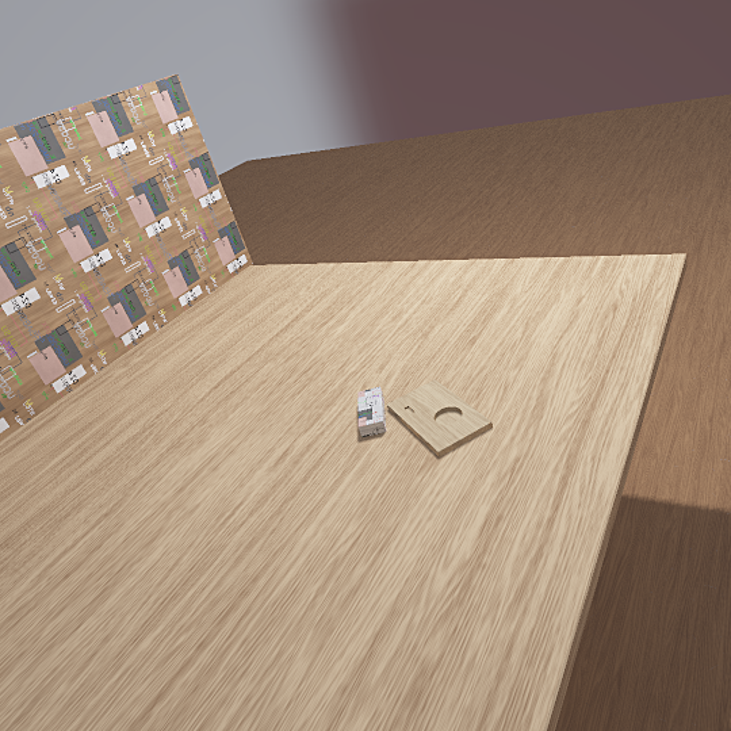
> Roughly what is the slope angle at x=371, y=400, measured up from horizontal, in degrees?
0
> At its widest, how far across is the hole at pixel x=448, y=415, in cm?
4
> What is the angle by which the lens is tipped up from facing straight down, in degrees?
61
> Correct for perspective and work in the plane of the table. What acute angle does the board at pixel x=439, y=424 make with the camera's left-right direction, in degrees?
65
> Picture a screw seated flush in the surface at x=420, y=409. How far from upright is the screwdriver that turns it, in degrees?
1
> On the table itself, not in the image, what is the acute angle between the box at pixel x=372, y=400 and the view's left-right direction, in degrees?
89
